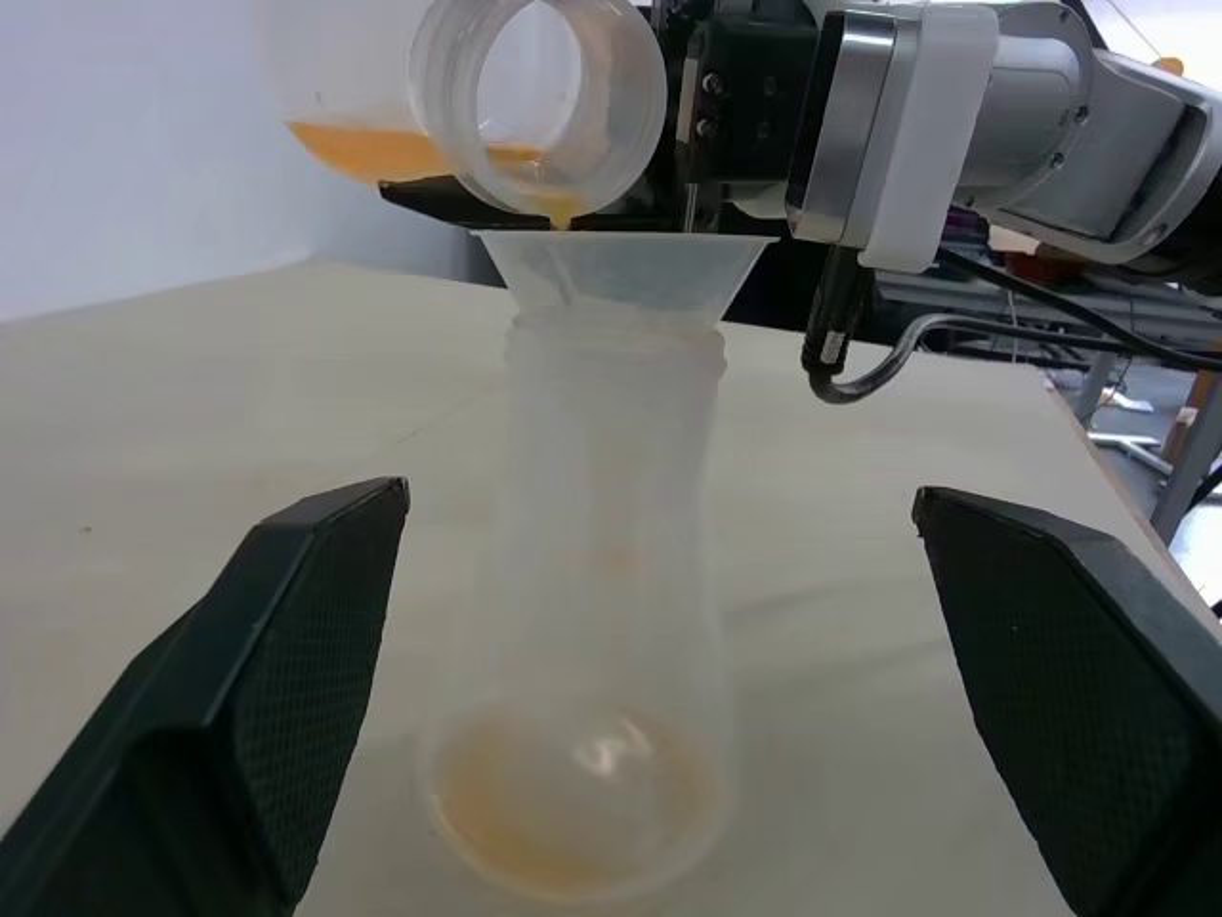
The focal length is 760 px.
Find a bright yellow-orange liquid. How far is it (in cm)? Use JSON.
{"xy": [499, 820], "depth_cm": 20.0}
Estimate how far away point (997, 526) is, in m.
0.083
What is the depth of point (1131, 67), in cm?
19.5
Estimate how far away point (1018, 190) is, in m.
0.206
